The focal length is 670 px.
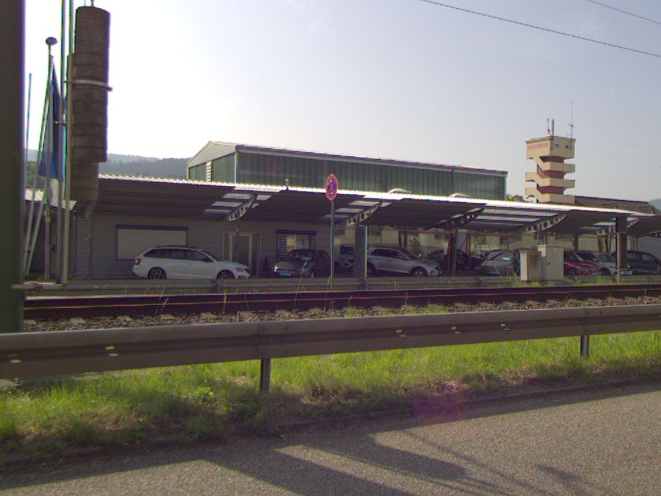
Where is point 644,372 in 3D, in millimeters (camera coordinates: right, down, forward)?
(3430, 1306, 7290)

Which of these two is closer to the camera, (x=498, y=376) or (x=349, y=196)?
(x=498, y=376)

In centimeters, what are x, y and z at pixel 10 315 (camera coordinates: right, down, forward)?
(-326, 66, 688)

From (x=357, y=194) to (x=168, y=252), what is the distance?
849 cm

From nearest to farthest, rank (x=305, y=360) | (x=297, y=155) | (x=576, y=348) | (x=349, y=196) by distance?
1. (x=305, y=360)
2. (x=576, y=348)
3. (x=349, y=196)
4. (x=297, y=155)

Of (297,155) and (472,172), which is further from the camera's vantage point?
(472,172)

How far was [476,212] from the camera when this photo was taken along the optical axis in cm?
3621

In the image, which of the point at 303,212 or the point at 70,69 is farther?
the point at 303,212

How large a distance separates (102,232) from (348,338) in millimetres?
24566

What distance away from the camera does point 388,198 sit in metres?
31.1

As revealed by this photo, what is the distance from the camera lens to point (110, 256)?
28.7 metres

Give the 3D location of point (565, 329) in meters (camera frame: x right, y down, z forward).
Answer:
(2.61, 0.88, 7.46)

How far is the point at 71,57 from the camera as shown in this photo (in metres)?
6.94

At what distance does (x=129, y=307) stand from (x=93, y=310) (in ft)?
1.76

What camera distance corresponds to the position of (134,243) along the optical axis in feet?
95.8

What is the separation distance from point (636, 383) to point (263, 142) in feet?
133

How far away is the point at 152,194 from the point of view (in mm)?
27246

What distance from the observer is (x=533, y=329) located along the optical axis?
7228 mm

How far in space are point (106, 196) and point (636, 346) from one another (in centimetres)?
2277

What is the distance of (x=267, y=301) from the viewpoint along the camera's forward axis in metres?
11.0

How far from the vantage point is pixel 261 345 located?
18.5ft

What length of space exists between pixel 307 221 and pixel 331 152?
16.2 meters

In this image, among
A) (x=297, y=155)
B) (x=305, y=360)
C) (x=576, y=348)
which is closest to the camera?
(x=305, y=360)
